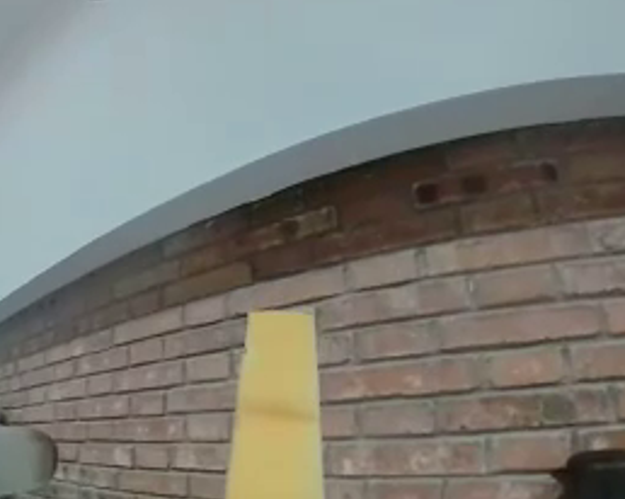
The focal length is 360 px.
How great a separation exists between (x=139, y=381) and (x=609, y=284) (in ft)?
2.825

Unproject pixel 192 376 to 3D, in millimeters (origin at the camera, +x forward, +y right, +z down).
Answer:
(651, -232, 233)

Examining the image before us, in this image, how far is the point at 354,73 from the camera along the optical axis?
556mm

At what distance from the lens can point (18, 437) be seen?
0.097 m

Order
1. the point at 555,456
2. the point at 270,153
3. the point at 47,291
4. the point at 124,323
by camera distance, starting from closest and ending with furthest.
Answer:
the point at 555,456, the point at 270,153, the point at 124,323, the point at 47,291

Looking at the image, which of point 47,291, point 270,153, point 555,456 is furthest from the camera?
point 47,291

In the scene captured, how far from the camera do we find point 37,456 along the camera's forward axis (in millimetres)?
100

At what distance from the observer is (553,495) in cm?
35.5

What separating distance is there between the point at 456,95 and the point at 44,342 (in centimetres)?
115.7

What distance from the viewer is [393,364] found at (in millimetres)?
512

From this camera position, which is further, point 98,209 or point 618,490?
point 98,209

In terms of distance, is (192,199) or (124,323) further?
(124,323)

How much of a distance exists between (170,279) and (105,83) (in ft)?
1.847

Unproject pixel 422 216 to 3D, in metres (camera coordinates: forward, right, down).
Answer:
(0.582, 0.169, -0.055)

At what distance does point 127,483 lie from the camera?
0.628 metres

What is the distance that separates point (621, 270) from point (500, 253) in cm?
17.2

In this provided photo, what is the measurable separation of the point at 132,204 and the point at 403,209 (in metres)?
0.478

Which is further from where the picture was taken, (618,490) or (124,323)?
(124,323)

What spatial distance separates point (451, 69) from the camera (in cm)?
49.7

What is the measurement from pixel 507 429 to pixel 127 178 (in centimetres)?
78.1

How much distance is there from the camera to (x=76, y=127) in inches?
35.12

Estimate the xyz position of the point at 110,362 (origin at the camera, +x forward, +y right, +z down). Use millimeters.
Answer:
(766, -479, 237)

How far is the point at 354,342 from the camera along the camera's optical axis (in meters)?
0.549
